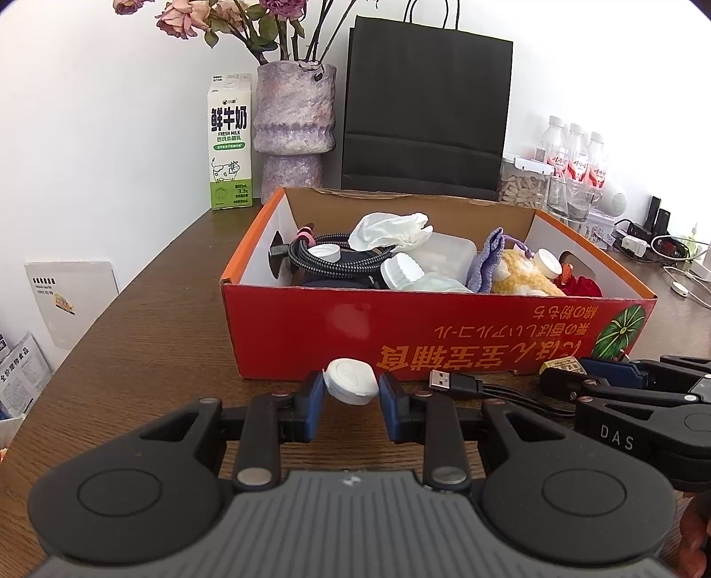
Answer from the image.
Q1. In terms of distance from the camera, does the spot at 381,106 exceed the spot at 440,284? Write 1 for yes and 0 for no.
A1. 1

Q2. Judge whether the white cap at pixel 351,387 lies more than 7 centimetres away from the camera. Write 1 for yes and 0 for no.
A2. 1

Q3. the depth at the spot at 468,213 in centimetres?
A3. about 38.0 centimetres

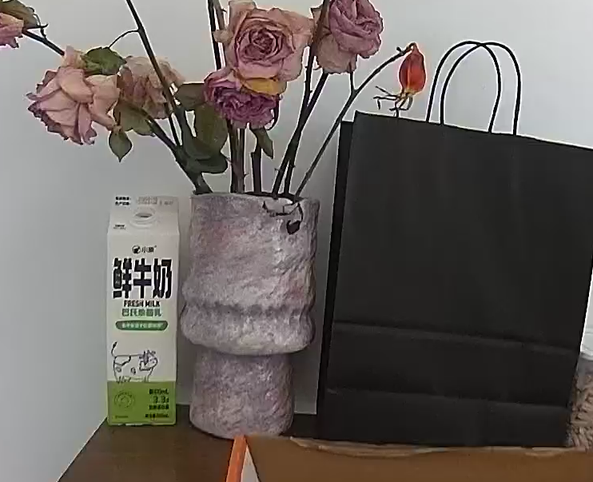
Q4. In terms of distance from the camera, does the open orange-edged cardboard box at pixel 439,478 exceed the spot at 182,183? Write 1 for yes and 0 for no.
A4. 0

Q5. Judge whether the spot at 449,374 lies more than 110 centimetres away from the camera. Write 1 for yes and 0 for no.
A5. 0

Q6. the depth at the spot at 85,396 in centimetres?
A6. about 68.1 centimetres

